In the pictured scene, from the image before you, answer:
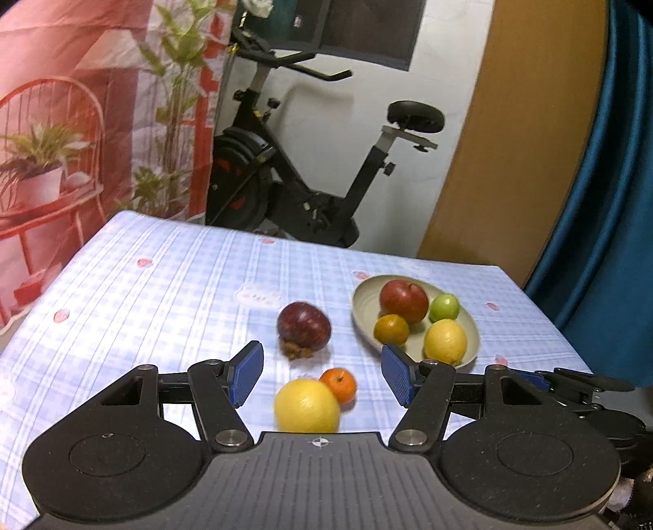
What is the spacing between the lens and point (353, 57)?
1104 mm

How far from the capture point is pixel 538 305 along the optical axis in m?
0.67

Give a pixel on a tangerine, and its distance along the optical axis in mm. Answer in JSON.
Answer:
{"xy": [339, 383], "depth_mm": 278}

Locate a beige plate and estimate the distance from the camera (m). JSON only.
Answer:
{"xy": [364, 306], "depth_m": 0.421}

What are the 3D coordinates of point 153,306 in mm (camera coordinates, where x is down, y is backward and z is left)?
(39, -342, 210)

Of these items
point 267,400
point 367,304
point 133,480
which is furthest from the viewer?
point 367,304

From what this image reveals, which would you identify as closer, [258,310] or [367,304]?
[258,310]

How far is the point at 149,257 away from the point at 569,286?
0.90m

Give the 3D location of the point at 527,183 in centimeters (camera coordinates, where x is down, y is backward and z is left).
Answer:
(-21.9, -57.8, -49.3)

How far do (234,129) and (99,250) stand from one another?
0.93m

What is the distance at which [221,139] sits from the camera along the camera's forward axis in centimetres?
116.6

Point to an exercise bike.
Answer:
[310, 192]

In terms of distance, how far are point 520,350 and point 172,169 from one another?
114.3 centimetres

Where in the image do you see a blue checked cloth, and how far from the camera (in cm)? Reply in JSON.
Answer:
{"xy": [163, 294], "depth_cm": 36.6}

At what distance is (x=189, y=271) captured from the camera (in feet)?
1.38

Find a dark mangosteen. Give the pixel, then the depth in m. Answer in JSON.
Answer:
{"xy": [303, 326], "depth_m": 0.308}

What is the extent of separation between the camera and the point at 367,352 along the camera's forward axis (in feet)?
1.19

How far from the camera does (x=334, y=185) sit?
1.40 meters

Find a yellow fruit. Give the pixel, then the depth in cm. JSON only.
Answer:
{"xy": [306, 406], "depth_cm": 22.7}

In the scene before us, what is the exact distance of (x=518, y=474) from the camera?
0.04 meters

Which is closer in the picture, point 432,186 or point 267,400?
point 267,400

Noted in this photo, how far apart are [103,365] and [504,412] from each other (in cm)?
33.8

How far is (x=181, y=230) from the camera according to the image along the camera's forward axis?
0.51 m
